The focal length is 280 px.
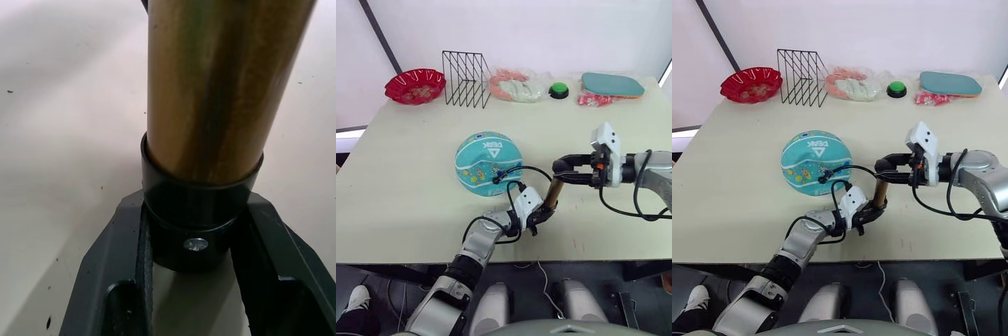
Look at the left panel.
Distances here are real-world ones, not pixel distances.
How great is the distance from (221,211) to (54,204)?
0.067m

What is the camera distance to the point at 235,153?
57mm

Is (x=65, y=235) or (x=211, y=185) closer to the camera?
(x=211, y=185)

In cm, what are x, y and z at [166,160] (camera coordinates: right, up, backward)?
(0.0, 0.2, -6.1)

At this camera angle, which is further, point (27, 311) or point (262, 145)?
point (27, 311)

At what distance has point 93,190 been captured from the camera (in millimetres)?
108

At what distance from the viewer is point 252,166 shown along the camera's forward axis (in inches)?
2.47

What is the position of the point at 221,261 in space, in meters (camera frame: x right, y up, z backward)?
(0.017, -0.030, -0.089)

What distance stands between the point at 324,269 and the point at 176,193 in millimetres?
37

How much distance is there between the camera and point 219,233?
74 mm

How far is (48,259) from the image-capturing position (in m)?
0.092

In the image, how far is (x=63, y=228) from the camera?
99mm

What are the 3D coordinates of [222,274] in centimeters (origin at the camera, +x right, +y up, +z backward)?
(1.8, -3.5, -9.1)

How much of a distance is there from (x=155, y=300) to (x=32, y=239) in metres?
0.048

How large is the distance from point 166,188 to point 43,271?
57 mm

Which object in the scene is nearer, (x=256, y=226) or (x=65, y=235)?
(x=256, y=226)

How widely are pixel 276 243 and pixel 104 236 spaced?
41 millimetres

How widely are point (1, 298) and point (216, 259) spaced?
0.068m

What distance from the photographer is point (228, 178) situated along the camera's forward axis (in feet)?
0.199

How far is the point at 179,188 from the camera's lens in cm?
6.2

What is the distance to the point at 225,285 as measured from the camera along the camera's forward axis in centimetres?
8.9
